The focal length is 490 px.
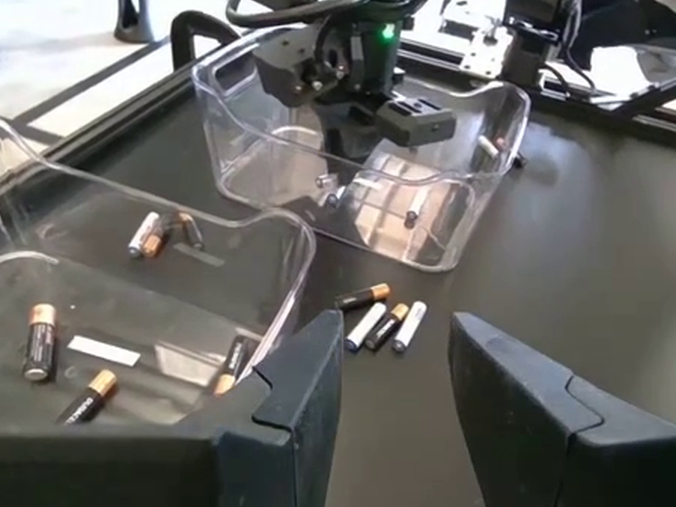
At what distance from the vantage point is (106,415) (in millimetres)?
286

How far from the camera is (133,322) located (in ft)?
1.101

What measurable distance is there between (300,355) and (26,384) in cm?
28.7

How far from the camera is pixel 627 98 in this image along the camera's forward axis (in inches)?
25.45

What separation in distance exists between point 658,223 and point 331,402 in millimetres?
532

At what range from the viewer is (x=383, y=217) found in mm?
387

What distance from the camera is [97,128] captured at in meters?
0.470

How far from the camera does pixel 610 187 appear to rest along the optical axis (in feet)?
1.758

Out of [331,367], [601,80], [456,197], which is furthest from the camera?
[601,80]

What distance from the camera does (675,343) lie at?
37.7 cm

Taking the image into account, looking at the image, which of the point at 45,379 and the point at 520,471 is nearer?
the point at 520,471

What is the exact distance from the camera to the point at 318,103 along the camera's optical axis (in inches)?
15.31

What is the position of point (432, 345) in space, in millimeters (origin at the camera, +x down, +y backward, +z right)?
(66, -350, 69)

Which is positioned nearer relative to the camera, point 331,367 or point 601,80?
point 331,367

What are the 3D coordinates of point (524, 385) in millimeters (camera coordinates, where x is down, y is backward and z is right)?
(19, -69, 27)

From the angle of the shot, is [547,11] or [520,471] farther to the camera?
[547,11]

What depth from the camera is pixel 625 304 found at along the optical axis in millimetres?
402

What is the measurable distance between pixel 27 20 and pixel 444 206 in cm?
317.2

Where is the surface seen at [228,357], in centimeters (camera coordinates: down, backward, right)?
(6.8, -32.3, -7.2)

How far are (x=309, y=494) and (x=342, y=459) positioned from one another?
23.0 cm

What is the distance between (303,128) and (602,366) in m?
0.355

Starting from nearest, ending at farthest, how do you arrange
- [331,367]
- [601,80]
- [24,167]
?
[331,367] → [24,167] → [601,80]

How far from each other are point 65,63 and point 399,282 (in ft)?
8.384
